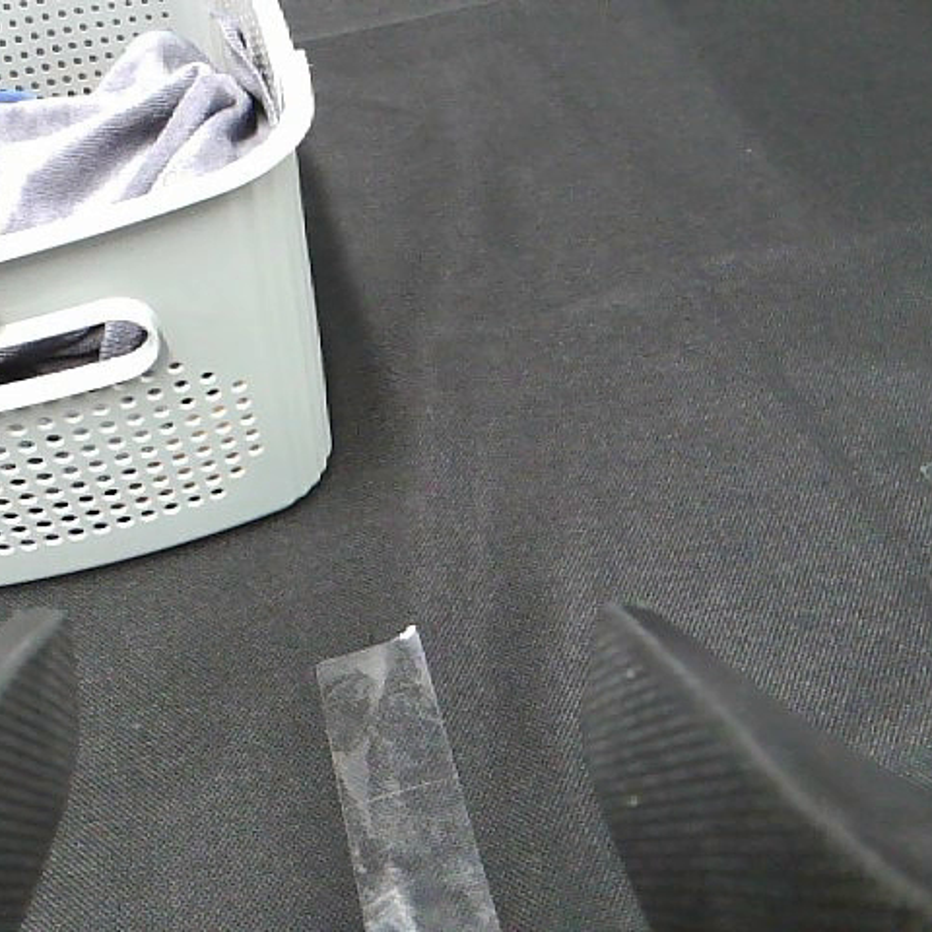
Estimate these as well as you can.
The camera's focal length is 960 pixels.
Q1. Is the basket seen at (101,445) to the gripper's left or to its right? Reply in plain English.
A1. Measured against the claw, the basket seen at (101,445) lies left.

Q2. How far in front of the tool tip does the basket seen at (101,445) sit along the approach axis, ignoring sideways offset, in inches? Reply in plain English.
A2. Only counting the approach direction, the basket seen at (101,445) is forward of the fingertip plane by 9.1 in.

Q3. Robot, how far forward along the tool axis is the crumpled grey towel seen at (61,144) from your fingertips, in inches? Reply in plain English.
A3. The approach depth from the fingertips to the crumpled grey towel seen at (61,144) is about 13.9 in.

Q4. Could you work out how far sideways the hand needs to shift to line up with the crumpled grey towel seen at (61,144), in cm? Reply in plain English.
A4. Compared with the fingertips, the crumpled grey towel seen at (61,144) sits off to the side by 11.6 cm left.

